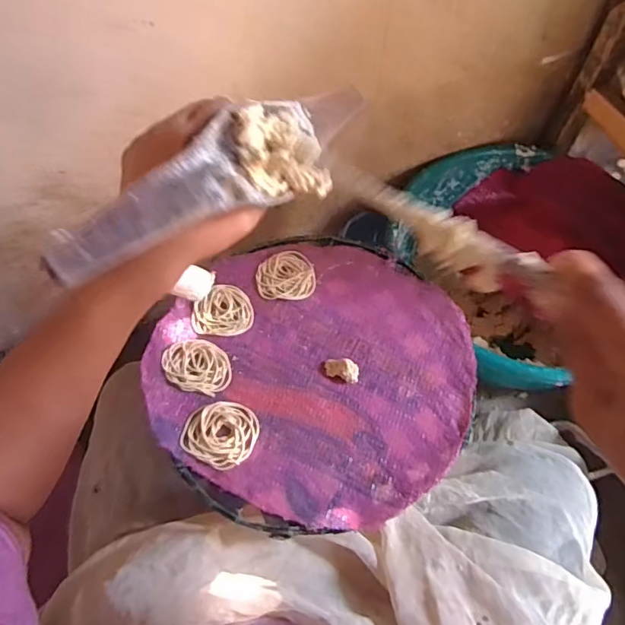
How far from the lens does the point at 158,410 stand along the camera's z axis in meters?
0.547

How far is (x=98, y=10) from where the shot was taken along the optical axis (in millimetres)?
506

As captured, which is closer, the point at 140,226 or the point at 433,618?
the point at 140,226

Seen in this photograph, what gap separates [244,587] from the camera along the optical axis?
1.656ft

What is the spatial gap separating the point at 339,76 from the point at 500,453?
0.540m

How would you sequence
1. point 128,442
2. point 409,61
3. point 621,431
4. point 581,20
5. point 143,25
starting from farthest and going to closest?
point 581,20
point 409,61
point 128,442
point 143,25
point 621,431

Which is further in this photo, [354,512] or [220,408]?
[220,408]

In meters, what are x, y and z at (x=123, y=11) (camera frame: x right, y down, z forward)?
(-0.189, -0.300, 0.518)

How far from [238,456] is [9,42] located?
45.6 centimetres

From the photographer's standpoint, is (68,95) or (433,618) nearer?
(433,618)

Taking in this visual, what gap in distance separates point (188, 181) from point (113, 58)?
36.1cm

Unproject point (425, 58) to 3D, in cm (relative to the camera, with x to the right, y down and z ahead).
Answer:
(15.9, -35.7, 73.1)

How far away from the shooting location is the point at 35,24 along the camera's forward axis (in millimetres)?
489

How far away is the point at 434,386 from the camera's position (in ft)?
1.892

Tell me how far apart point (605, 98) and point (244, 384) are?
755 mm

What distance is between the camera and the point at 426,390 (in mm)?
574

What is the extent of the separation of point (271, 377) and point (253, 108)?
1.060ft

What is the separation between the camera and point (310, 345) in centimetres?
60.5

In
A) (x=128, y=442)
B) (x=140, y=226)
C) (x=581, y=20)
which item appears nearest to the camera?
(x=140, y=226)

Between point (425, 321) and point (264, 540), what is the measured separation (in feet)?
0.996

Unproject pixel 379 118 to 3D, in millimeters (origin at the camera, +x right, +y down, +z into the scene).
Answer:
(99, -290, 776)

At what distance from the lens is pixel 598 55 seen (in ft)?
2.689

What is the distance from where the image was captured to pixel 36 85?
0.530 meters
